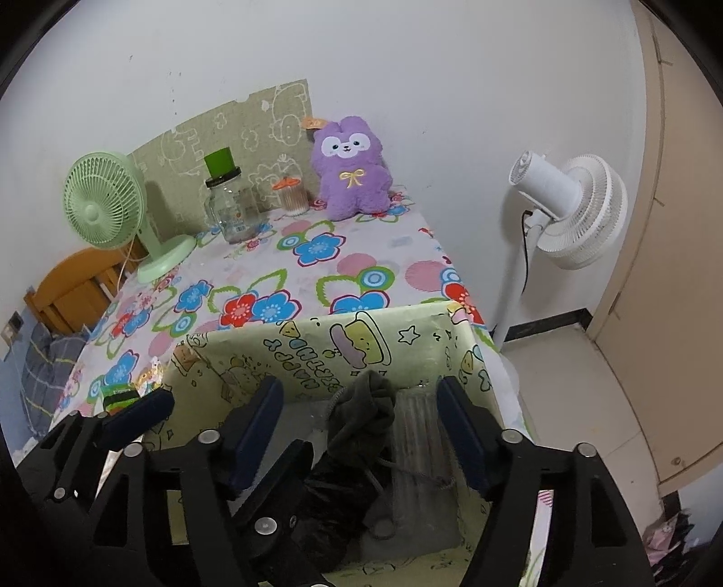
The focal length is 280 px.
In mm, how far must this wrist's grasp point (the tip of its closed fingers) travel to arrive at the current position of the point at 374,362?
54

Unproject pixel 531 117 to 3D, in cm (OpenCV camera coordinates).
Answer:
(42.4, -47.6, 46.6)

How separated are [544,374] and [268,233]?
3.661 ft

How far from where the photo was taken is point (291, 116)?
1.539 ft

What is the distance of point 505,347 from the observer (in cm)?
108.0

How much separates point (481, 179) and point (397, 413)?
0.632 m

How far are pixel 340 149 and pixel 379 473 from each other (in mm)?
496

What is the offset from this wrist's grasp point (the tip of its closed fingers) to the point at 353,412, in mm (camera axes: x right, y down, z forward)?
(-5, 23, 25)

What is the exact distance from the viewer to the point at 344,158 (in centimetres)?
44.6

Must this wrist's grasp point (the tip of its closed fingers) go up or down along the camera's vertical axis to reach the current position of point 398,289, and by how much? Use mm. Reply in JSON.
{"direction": "up", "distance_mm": 61}

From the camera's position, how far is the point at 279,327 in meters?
0.167

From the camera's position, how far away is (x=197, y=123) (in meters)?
0.435

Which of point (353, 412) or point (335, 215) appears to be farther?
point (335, 215)

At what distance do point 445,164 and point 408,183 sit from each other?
10.3 cm

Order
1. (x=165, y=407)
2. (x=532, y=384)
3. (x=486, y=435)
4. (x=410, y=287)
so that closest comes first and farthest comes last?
(x=486, y=435) < (x=165, y=407) < (x=410, y=287) < (x=532, y=384)

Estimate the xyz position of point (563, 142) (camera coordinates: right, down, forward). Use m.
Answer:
(0.552, -0.454, 0.498)

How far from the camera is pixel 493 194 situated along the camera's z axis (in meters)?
0.620

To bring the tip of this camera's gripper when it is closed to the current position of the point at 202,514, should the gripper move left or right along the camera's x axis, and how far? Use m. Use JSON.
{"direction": "left", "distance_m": 0.038}

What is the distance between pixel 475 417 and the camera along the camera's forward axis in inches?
3.26

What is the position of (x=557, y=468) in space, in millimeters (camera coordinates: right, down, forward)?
(58, 47, 57)

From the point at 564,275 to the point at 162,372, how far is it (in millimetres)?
1183

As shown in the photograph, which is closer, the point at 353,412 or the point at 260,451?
the point at 260,451

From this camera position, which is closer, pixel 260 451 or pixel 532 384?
pixel 260 451

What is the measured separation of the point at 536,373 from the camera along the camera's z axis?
0.960 m

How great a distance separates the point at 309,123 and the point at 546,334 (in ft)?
4.062

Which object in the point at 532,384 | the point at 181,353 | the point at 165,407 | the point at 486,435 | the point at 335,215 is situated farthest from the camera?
the point at 532,384

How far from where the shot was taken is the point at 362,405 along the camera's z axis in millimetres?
151
